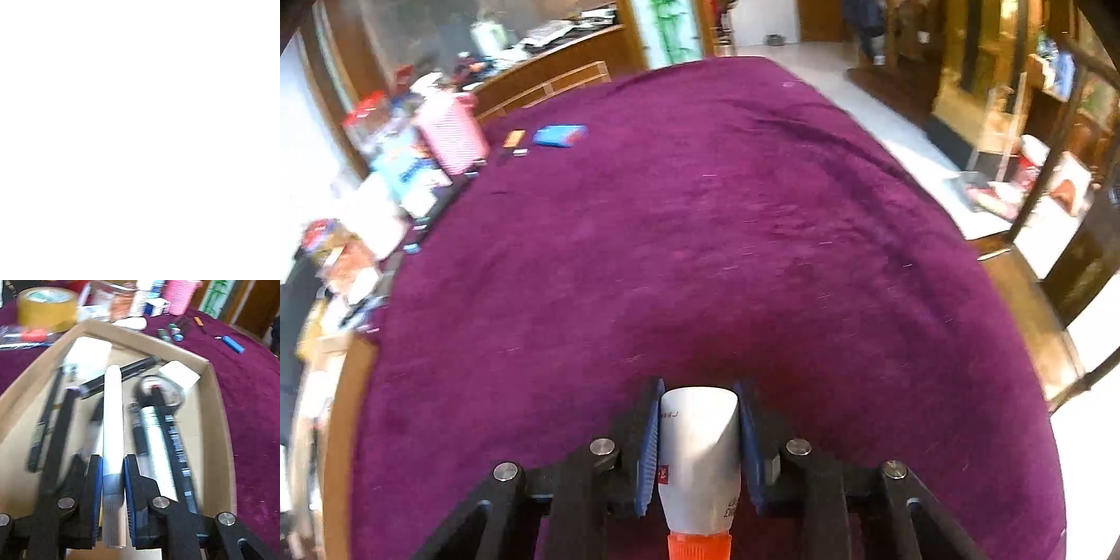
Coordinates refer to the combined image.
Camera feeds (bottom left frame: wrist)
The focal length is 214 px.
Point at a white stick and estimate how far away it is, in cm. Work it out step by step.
Position in the image: (113, 421)
Opposite edges: (102, 456), (124, 456)
Apparent size = 124 − 102 = 22 px
Real size ≈ 1.2 cm
Distance = focal length × real size / apparent size = 214 × 1.2 / 22 = 11.7 cm
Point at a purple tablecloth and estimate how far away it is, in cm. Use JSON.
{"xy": [271, 396], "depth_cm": 39.8}
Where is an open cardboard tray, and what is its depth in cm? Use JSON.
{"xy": [222, 421], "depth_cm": 21.0}
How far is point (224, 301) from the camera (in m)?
1.236
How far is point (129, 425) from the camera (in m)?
0.219
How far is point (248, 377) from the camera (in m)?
0.424
